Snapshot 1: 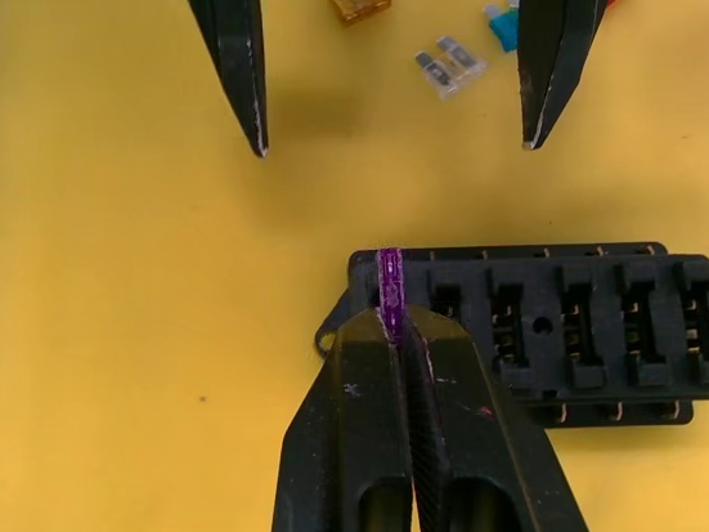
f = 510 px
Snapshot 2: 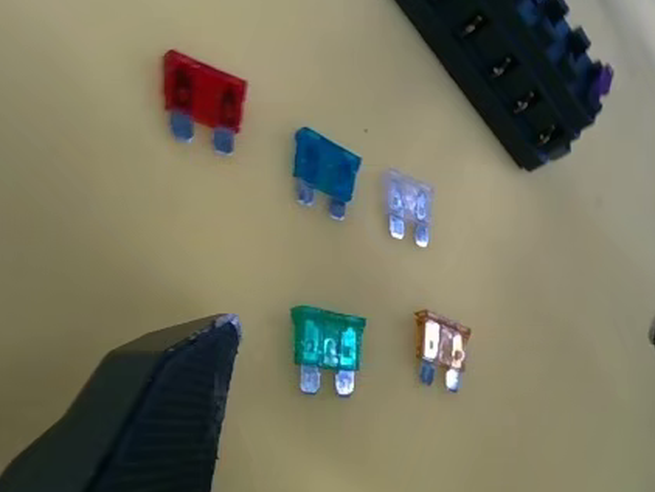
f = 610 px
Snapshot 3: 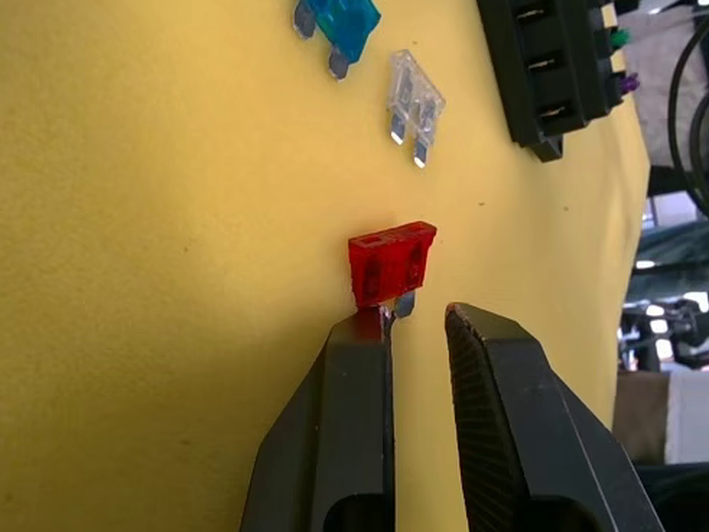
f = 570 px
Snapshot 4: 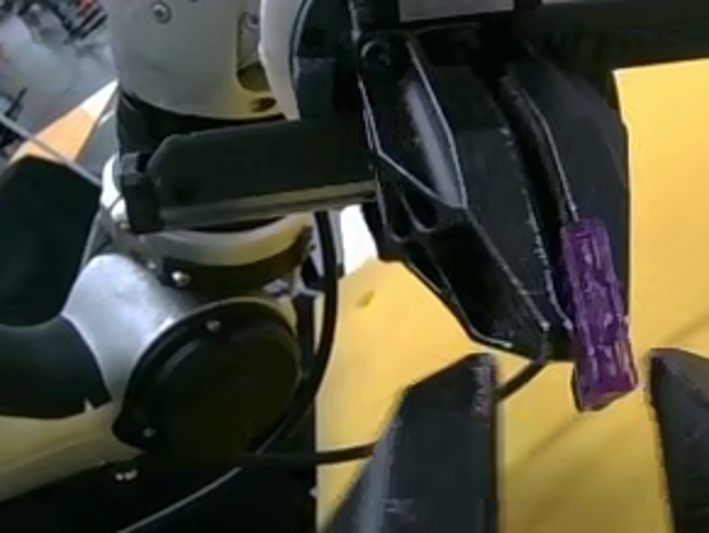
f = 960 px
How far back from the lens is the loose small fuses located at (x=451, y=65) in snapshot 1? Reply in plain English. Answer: Approximately 168 millimeters.
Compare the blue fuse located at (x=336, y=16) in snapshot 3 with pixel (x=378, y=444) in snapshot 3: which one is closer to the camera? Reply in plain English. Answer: Closer: pixel (x=378, y=444) in snapshot 3
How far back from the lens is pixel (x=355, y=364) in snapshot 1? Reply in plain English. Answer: The camera is 72 millimeters from pixel (x=355, y=364) in snapshot 1.
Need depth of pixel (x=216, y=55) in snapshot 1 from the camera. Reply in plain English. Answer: I'd estimate 116 millimeters.
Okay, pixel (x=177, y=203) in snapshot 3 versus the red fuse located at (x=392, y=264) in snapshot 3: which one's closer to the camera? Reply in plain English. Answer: Pixel (x=177, y=203) in snapshot 3 sits closer.
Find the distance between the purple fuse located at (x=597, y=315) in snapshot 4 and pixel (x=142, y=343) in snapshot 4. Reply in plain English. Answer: About 250 millimeters apart.
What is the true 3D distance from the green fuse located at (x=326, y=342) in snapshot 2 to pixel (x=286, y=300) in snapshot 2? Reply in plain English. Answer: 13 millimeters or so.
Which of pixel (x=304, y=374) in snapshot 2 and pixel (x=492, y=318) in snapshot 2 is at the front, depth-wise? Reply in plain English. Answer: pixel (x=304, y=374) in snapshot 2
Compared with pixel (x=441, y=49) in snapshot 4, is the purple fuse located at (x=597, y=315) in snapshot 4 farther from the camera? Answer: No
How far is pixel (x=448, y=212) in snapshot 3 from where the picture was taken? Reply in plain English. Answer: It's about 136 millimeters away.
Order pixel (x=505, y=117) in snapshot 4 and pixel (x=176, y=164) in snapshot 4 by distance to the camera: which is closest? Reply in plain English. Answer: Looks like pixel (x=505, y=117) in snapshot 4.
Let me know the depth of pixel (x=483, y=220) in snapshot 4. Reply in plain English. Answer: It's roughly 114 millimeters from the lens.
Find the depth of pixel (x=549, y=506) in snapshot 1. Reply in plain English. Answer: I'd say 57 millimeters.
